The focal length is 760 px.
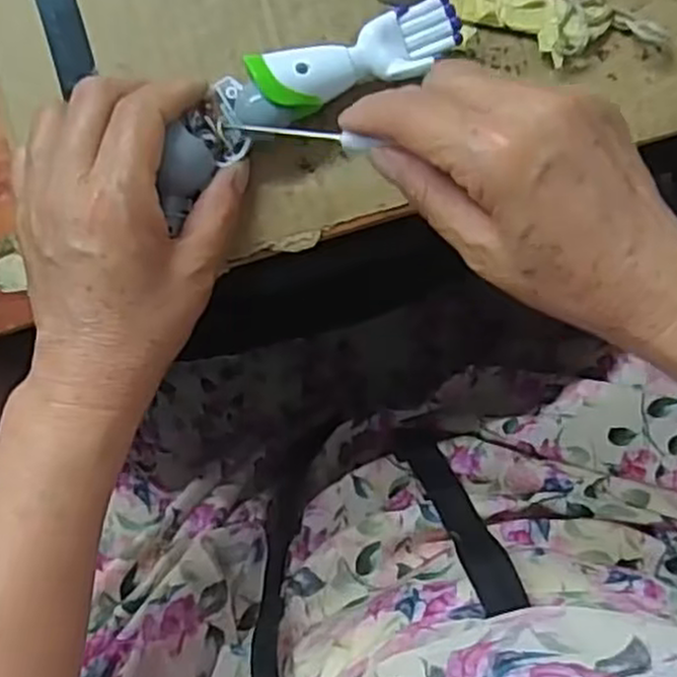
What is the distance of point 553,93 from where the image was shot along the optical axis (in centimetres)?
24.2

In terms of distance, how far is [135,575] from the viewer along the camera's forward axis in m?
0.422

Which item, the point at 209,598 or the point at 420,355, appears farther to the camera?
the point at 420,355

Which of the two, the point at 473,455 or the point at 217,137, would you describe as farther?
the point at 473,455

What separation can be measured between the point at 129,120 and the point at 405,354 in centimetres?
45.3

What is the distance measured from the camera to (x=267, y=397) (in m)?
0.649

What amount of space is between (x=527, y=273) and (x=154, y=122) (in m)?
0.153

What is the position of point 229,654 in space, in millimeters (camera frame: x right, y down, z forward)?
(-56, 163, 399)

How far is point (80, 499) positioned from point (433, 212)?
6.74 inches

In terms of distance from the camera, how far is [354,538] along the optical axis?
0.428 m

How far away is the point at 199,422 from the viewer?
56.3 cm

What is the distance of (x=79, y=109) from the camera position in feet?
0.968

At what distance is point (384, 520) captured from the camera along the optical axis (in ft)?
1.408

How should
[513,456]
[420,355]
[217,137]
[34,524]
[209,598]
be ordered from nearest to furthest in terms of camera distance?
[34,524], [217,137], [209,598], [513,456], [420,355]

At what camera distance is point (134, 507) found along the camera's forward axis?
1.448ft

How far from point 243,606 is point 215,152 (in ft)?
0.818

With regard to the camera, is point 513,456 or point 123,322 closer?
point 123,322

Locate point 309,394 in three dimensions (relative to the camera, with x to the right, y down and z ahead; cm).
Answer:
(-2.5, 5.0, 67.4)

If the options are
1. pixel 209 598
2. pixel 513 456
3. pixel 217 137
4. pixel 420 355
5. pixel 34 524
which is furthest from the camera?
pixel 420 355

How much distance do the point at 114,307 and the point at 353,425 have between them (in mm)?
287

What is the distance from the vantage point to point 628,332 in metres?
0.255

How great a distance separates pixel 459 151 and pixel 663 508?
272 mm

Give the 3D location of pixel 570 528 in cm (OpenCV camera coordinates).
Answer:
(12.9, 10.5, 41.7)
